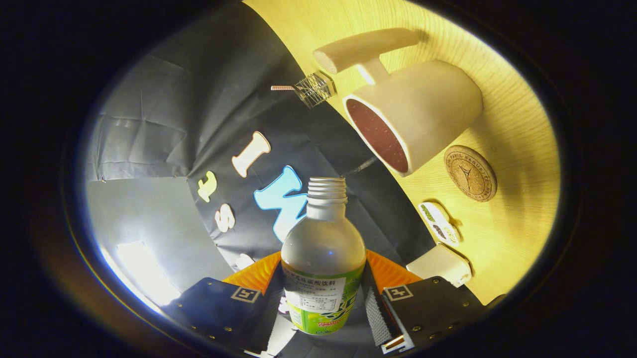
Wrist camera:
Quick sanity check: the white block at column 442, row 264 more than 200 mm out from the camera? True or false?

true

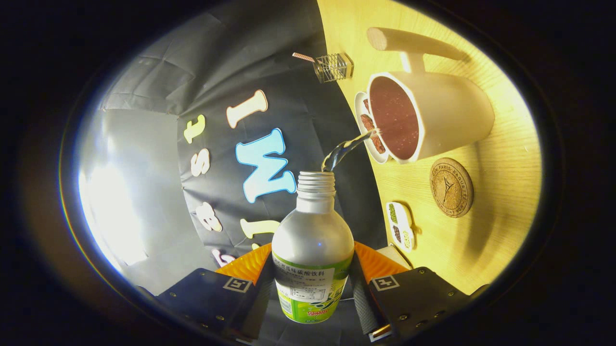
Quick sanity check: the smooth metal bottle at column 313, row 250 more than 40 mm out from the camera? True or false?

true

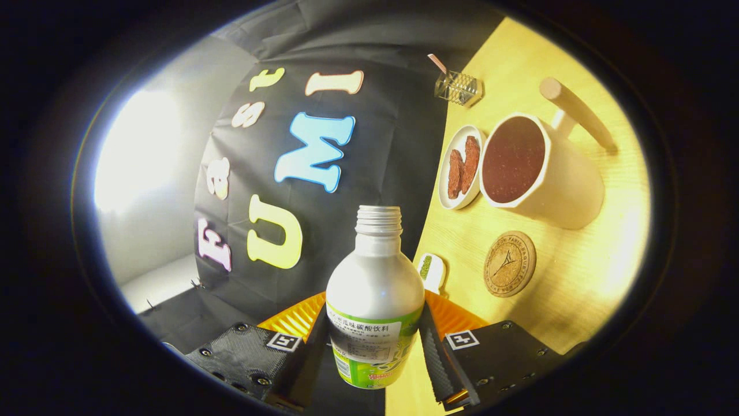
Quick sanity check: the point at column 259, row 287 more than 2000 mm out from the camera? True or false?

false

